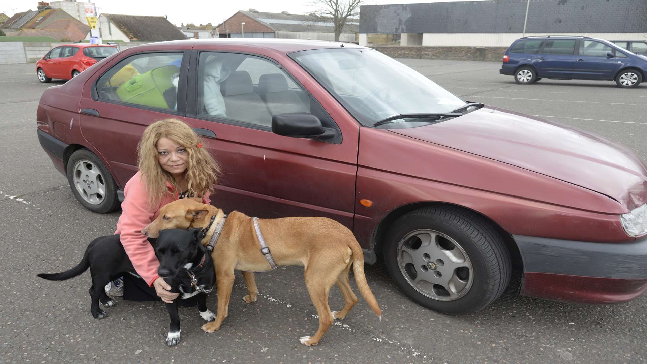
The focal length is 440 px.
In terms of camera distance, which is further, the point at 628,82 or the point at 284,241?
the point at 628,82

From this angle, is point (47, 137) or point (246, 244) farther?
point (47, 137)

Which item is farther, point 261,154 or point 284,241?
point 261,154

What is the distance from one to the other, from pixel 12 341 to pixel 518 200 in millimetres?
2857

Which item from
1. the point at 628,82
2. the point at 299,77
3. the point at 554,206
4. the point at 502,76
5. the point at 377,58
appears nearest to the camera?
the point at 554,206

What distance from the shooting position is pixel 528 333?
8.29 ft

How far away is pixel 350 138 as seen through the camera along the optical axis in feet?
8.75

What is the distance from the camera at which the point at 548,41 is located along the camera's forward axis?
1519cm

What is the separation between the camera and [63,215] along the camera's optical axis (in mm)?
4227

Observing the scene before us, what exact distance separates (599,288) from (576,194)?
0.51 metres

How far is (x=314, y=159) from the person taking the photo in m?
2.76

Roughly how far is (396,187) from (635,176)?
1336 mm

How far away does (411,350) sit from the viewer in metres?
2.39

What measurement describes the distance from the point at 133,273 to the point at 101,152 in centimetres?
161

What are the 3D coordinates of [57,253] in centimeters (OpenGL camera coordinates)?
(-211, -57, -348)

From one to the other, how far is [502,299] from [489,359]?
0.65 metres

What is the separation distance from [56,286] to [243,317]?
4.54 feet

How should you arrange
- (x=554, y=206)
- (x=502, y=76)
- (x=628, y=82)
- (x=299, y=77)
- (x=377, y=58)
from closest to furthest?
(x=554, y=206), (x=299, y=77), (x=377, y=58), (x=628, y=82), (x=502, y=76)

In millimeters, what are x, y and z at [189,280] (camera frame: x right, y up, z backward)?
(-744, -546, -2430)

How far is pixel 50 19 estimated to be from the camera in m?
63.1

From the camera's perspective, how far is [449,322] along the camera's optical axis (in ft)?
8.63

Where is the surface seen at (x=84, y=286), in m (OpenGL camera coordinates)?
(-1.65, -0.72, -3.03)

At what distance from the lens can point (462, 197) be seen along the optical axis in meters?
2.37
